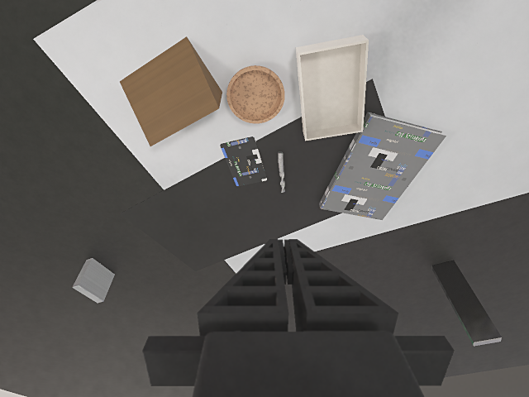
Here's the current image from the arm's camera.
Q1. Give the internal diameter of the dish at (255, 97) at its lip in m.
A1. 0.067

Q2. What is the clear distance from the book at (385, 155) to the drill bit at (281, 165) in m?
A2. 0.070

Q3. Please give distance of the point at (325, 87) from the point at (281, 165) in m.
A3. 0.133

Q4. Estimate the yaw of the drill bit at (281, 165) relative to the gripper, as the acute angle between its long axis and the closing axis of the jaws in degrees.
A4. 84

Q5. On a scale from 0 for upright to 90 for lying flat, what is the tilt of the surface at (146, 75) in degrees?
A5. 56

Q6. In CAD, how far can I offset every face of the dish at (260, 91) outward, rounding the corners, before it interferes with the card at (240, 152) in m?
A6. 0.030

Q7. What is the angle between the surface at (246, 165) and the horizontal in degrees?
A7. 0

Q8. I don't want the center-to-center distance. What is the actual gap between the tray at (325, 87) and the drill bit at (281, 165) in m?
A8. 0.043

